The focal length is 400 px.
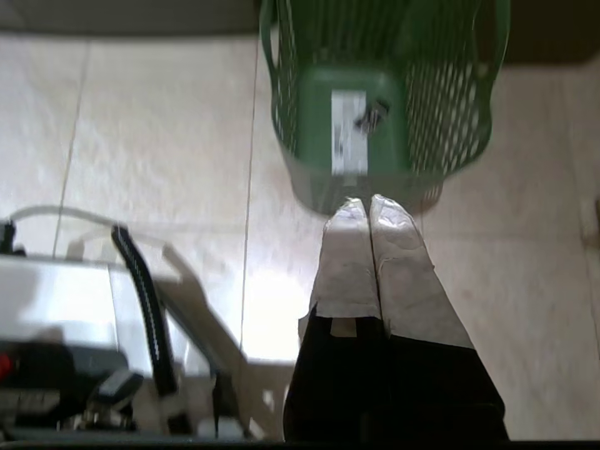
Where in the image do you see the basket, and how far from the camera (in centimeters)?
(370, 112), 81.5 centimeters

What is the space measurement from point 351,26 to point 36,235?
67.6 cm

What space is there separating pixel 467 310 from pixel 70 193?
0.762 meters

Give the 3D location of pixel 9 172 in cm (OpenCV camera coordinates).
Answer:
(-53.1, -9.6, 79.3)

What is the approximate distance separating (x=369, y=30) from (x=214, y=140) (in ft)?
1.171

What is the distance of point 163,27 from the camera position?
0.822 meters

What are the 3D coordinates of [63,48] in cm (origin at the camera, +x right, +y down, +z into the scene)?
(-47.2, -35.4, 85.7)

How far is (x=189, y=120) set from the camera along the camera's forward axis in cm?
81.8

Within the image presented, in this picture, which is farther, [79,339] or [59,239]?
[59,239]

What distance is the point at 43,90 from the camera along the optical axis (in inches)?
32.85

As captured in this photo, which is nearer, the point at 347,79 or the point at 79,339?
the point at 79,339

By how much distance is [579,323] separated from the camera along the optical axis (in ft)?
2.410

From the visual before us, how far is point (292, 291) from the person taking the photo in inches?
29.03

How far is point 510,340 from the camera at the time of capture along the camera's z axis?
0.724 m

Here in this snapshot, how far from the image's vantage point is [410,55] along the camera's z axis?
29.69 inches

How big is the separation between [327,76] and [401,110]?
16.7cm

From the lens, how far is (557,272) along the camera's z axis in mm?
759

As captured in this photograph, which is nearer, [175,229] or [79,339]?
[79,339]
